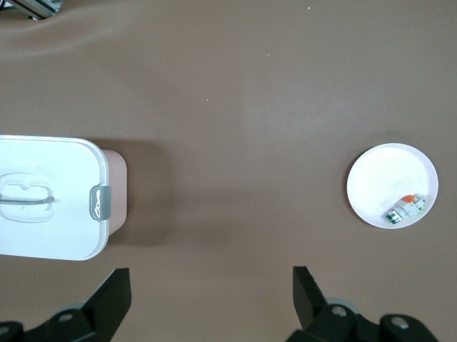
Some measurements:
Width across the small white plate located at (x=390, y=171), please. Answer in m. Tell me briefly.

Roughly 0.186 meters.

